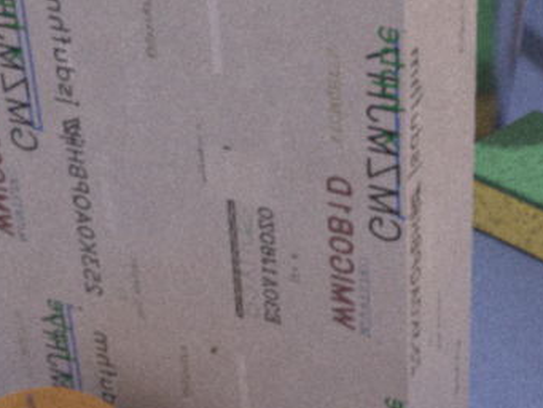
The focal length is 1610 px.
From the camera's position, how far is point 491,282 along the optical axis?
74.0 centimetres

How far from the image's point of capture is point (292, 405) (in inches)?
22.47

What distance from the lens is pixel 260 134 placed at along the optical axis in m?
0.515

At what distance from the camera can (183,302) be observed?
1.874ft

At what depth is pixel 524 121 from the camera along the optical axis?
799 mm

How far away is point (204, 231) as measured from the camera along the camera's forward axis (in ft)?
1.800
